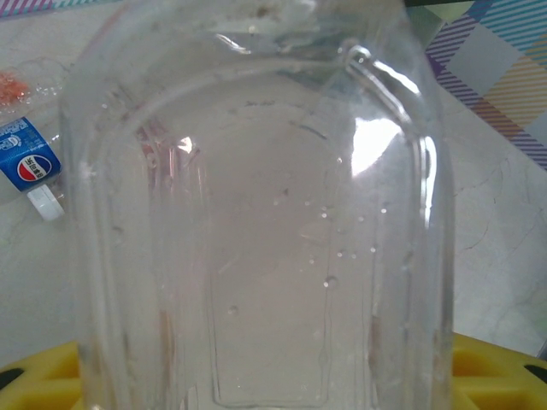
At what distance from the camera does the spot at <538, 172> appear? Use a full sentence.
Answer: Looking through the camera, the spot at <538, 172> is about 19.8 inches away.
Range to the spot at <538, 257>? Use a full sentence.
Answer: Judging by eye, the spot at <538, 257> is 16.3 inches from the camera.
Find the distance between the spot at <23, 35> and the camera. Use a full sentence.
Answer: The image puts the spot at <23, 35> at a depth of 16.8 inches.
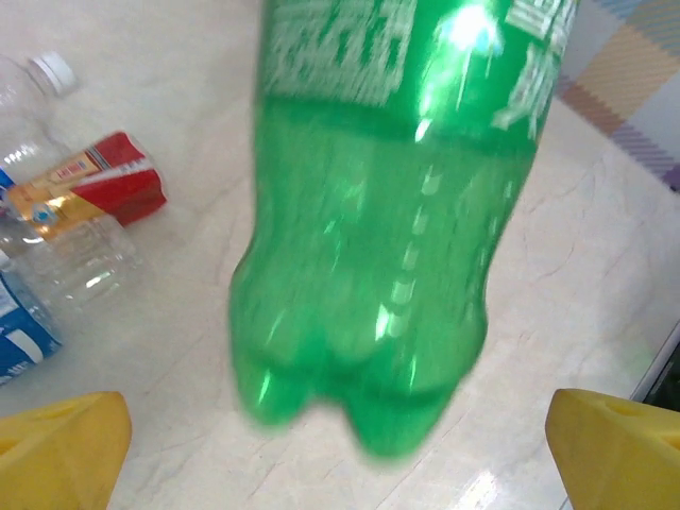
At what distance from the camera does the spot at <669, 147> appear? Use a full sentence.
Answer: Looking through the camera, the spot at <669, 147> is about 21.3 inches away.
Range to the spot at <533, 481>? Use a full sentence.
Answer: Judging by eye, the spot at <533, 481> is 12.1 inches from the camera.
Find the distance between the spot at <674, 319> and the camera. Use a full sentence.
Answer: The image puts the spot at <674, 319> at a depth of 15.9 inches.
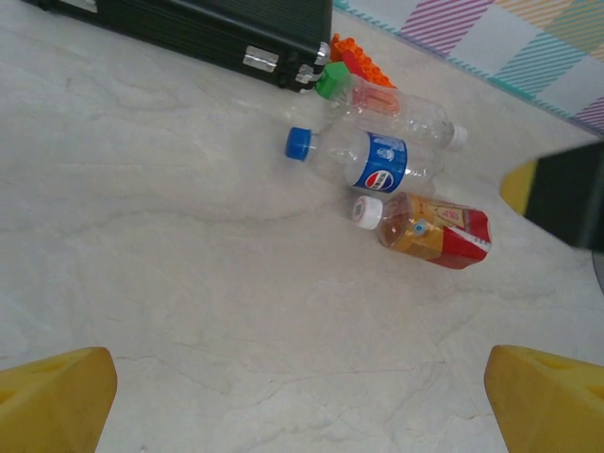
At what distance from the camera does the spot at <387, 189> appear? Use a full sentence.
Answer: Looking through the camera, the spot at <387, 189> is about 14.6 inches away.
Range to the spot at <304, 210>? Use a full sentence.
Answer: Judging by eye, the spot at <304, 210> is 14.3 inches from the camera.
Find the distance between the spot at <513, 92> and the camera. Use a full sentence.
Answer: The image puts the spot at <513, 92> at a depth of 23.9 inches.
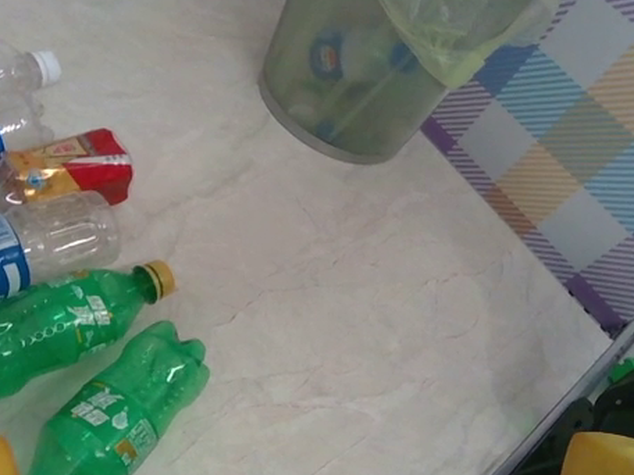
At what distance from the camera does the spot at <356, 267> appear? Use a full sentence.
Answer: Looking through the camera, the spot at <356, 267> is about 22.6 inches away.
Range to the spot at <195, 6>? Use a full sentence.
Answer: Judging by eye, the spot at <195, 6> is 29.7 inches from the camera.
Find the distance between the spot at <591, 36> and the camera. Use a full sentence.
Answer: The image puts the spot at <591, 36> at a depth of 27.9 inches.
